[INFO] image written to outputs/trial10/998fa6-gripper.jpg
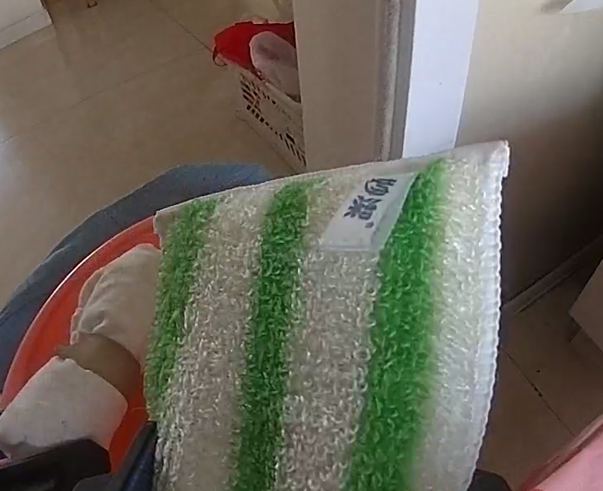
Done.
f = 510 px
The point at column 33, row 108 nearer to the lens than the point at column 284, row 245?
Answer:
no
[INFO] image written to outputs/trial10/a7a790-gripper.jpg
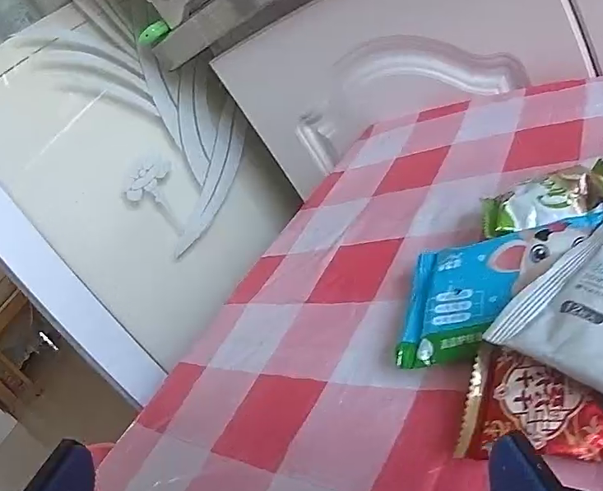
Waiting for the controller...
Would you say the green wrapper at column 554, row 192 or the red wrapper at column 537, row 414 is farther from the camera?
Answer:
the green wrapper
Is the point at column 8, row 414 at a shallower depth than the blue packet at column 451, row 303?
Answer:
no
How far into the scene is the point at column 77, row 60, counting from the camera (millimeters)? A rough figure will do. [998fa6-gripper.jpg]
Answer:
~1526 mm
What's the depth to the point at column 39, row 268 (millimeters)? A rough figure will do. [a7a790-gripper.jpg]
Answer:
~481 mm
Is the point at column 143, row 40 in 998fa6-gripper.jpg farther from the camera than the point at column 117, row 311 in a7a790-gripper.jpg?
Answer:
yes
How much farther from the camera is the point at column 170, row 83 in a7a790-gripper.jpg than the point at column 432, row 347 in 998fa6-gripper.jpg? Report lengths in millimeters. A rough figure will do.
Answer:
546 mm
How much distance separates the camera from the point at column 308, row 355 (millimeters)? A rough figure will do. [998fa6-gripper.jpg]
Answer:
~98 mm
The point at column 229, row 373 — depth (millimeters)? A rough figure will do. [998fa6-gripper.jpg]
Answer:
~105 mm
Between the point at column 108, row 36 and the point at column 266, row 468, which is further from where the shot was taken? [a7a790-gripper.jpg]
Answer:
the point at column 108, row 36
